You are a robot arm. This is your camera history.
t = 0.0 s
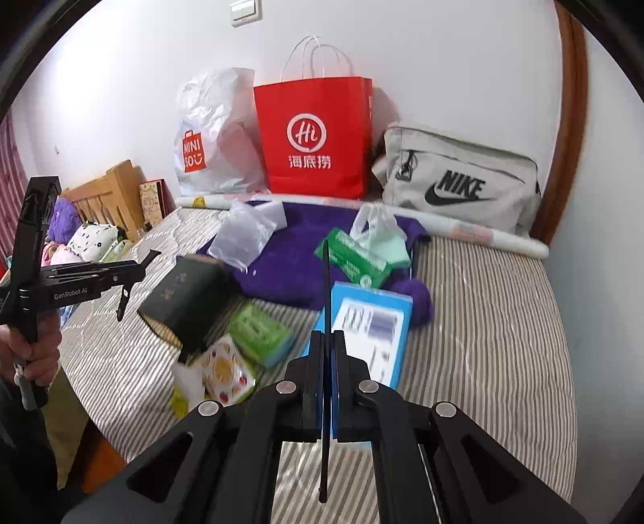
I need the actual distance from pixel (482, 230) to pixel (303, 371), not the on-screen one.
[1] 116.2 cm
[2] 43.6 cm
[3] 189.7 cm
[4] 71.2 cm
2
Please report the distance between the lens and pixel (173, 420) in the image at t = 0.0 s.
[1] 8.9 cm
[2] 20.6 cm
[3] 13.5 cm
2
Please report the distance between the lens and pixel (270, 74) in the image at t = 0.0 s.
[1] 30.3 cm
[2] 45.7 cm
2
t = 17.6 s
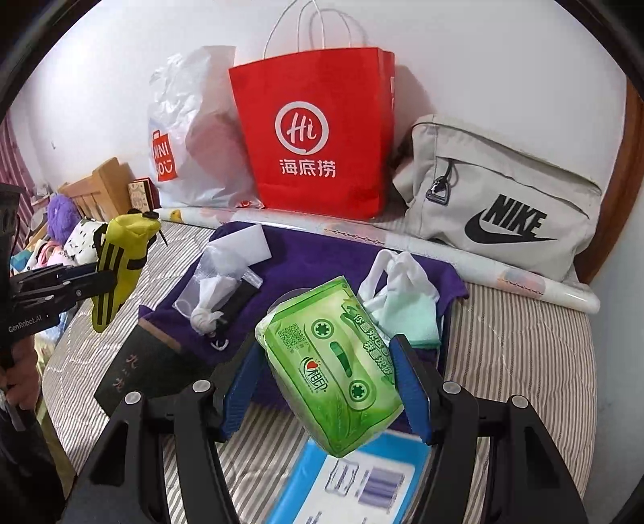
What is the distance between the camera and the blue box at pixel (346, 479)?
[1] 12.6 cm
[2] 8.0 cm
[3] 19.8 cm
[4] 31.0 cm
1
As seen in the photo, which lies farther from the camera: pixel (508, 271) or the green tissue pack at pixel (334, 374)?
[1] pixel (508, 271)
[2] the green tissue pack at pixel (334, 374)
1
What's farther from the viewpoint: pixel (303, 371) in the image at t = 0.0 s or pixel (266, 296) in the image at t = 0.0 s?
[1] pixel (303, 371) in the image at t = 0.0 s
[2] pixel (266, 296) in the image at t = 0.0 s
2
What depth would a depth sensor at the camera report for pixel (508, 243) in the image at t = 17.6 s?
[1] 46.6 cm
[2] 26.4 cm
2
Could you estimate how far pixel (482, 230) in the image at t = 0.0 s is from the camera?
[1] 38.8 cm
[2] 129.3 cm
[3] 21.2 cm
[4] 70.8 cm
1
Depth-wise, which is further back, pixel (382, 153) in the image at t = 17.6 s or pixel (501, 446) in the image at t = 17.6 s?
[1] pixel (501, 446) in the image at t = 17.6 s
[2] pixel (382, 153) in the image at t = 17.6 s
2
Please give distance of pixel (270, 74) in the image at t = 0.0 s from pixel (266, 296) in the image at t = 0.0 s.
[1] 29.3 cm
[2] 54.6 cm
2
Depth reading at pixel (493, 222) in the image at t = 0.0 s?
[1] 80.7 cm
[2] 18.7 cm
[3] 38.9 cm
3
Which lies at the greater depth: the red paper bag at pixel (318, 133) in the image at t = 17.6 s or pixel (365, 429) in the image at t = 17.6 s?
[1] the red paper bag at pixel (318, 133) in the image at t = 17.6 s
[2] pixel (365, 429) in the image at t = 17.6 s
1
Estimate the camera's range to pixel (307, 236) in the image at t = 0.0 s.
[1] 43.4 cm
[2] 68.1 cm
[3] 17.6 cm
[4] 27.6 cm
1
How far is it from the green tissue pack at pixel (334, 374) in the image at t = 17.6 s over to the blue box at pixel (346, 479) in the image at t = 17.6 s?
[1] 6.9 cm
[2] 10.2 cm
2
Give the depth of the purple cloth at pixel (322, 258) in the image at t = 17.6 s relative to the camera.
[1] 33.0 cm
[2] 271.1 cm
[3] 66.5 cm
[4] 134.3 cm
1
